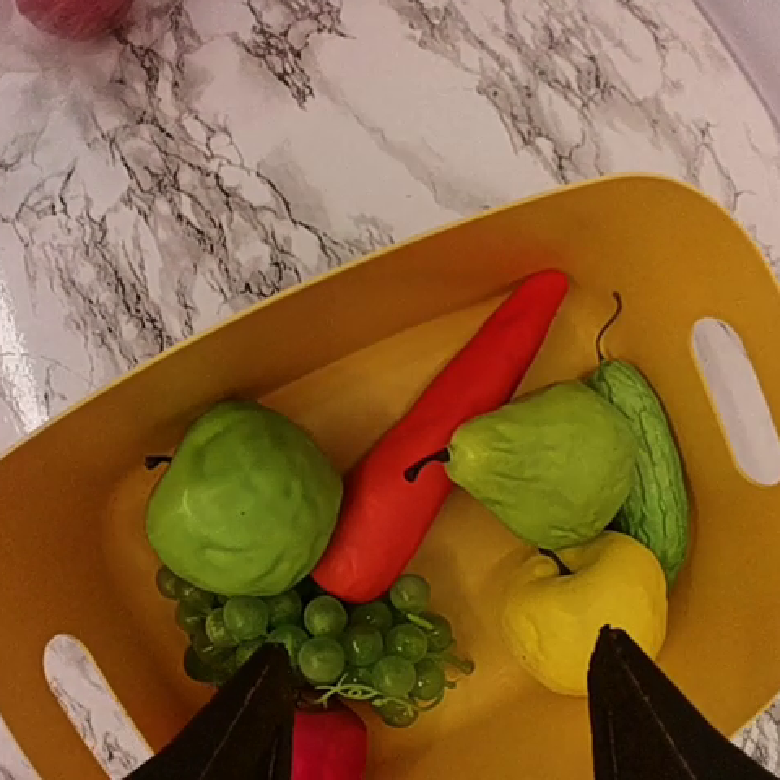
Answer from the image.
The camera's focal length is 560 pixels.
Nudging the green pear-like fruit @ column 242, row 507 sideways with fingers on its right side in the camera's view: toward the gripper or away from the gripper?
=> Away from the gripper.
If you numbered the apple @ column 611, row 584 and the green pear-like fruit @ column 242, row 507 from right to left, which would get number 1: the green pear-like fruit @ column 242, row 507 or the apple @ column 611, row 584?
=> The apple.
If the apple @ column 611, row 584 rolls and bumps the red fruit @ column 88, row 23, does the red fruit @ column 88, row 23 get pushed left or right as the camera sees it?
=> Left.
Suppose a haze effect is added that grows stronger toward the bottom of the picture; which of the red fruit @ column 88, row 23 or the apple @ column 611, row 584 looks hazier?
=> The apple.
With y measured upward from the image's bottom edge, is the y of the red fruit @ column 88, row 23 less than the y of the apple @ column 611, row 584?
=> No.
